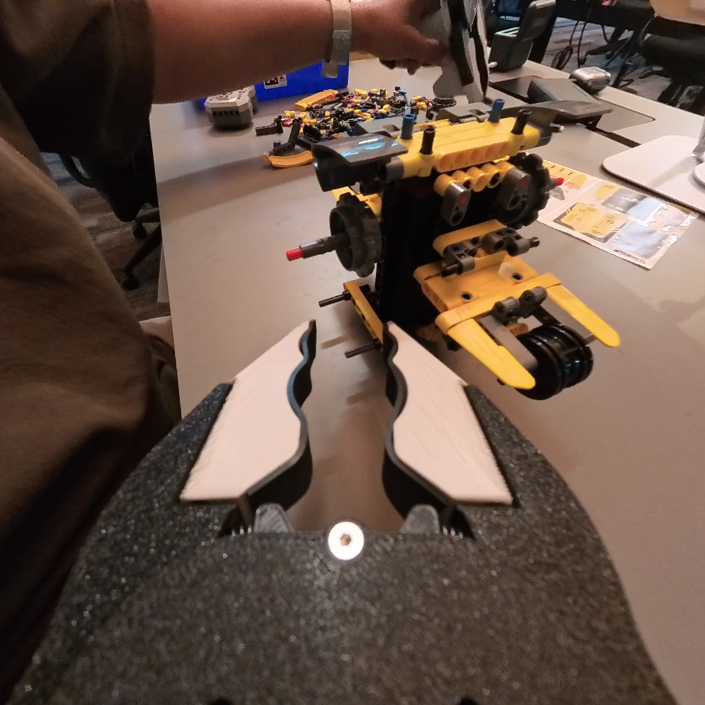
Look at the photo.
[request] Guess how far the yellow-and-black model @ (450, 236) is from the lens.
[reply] approx. 141 mm
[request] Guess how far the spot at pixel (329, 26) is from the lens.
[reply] approx. 341 mm
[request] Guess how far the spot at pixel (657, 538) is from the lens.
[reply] approx. 145 mm
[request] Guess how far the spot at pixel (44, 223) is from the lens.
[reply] approx. 184 mm
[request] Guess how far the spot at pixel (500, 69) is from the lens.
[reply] approx. 583 mm
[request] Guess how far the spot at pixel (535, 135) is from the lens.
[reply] approx. 133 mm
